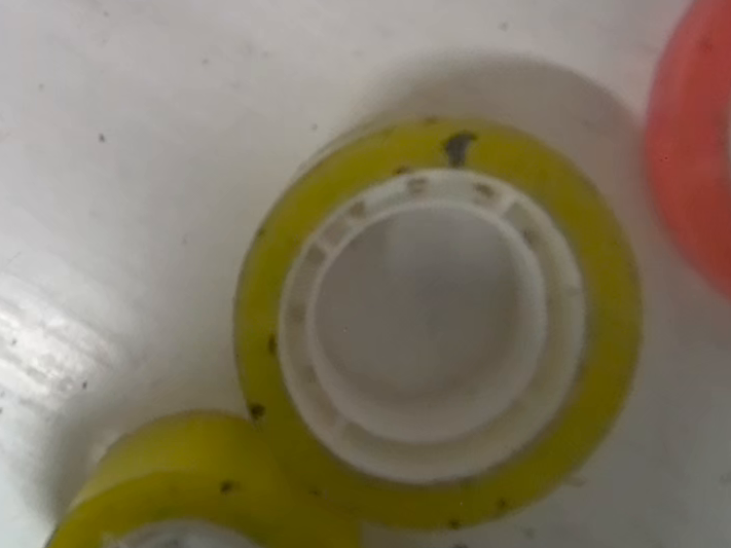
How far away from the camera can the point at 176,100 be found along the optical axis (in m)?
0.096

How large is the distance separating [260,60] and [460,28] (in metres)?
0.027

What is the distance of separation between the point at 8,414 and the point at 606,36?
102 millimetres

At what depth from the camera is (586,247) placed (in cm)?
8.7

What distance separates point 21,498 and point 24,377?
0.019 metres

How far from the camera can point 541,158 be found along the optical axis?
8.5 cm

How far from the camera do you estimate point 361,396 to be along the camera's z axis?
3.92 inches

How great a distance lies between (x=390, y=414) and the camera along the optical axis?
0.325ft

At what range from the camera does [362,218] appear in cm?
8.7

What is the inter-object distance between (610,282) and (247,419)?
0.172ft

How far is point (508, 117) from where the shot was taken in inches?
3.96

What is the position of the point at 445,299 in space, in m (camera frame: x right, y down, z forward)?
(0.010, 0.003, 0.105)

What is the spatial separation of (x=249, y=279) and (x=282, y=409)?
0.016m

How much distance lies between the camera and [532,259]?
8.9 cm

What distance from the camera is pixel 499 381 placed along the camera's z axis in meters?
0.098

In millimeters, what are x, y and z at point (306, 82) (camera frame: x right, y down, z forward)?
(-9, -25, 97)

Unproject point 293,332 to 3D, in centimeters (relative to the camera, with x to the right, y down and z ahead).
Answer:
(-1.0, 0.7, 8.9)

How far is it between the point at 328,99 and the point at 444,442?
1.76 inches
